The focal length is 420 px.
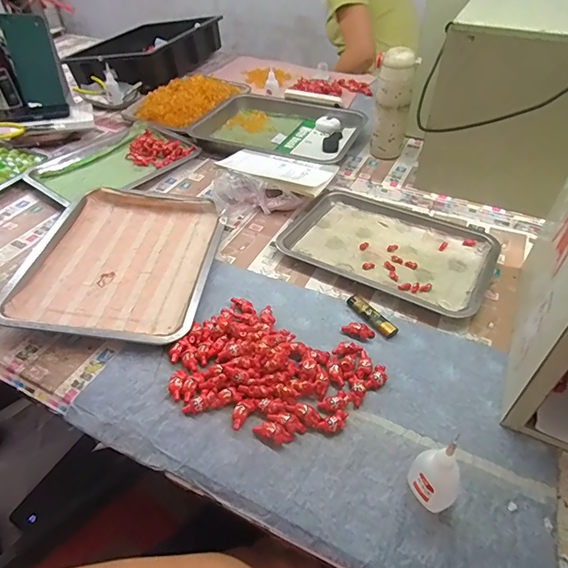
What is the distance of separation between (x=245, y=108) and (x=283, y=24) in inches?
63.96

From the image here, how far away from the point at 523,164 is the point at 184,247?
2.026 ft

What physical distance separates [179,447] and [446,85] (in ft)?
2.152

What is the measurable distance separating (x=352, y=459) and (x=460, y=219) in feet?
1.593

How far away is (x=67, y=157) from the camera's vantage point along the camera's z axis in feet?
2.829

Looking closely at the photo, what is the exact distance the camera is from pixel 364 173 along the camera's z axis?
0.848 meters

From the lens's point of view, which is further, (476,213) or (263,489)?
(476,213)

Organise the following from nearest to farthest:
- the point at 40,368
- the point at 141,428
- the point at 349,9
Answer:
the point at 141,428 < the point at 40,368 < the point at 349,9

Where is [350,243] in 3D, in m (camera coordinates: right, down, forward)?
(0.110, -0.066, 0.687)

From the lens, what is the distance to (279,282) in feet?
2.042

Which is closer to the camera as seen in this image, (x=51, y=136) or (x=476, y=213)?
(x=476, y=213)

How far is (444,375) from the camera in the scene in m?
0.502

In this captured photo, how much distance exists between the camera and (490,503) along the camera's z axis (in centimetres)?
39.9

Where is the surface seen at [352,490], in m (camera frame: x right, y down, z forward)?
(0.067, 0.201, 0.408)

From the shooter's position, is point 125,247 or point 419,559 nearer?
point 419,559

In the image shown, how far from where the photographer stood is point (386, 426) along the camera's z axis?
17.90 inches

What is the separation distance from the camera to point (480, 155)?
767 millimetres

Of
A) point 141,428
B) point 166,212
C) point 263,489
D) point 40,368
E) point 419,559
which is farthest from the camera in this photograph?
point 166,212

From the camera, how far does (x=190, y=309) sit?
563mm

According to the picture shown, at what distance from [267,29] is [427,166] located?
198.5 centimetres

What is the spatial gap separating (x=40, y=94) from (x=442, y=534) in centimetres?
118.5

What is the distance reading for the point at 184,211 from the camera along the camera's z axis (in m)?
0.724

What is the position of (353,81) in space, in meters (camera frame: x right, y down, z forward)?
(0.194, -0.566, 1.166)
